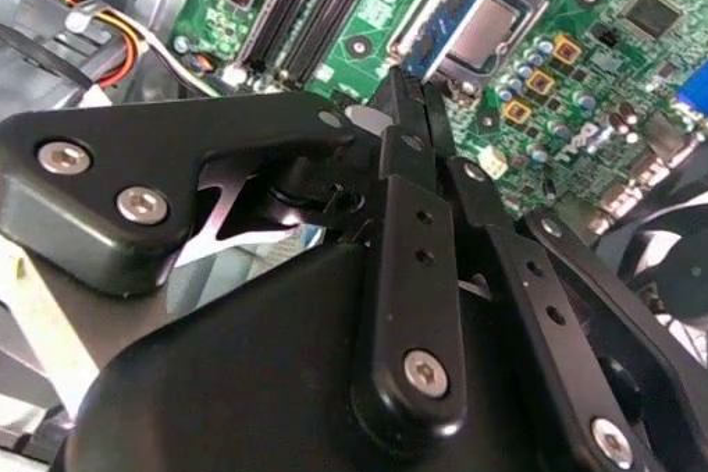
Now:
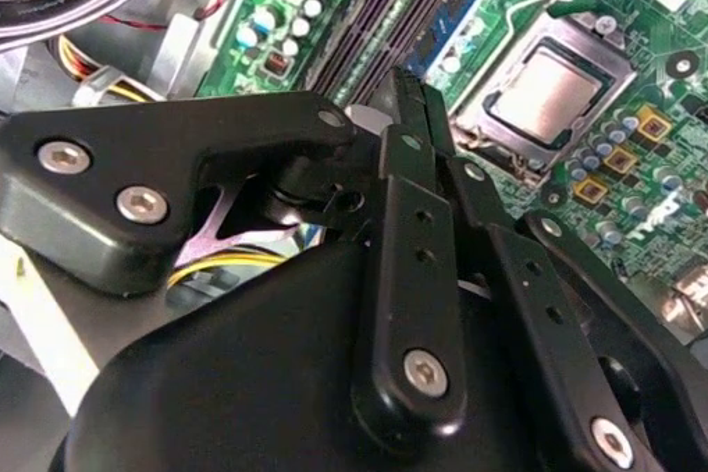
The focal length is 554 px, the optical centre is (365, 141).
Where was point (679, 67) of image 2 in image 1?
out of view
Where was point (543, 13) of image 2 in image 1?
out of view
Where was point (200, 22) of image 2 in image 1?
out of view
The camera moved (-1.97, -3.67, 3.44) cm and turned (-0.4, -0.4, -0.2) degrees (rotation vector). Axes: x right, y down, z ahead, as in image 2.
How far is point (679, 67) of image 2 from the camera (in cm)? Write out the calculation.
In image 1: out of view, so can't triangulate
Estimated depth ≈ 20.8 cm
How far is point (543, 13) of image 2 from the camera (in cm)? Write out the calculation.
In image 1: out of view, so can't triangulate
Estimated depth ≈ 19.8 cm
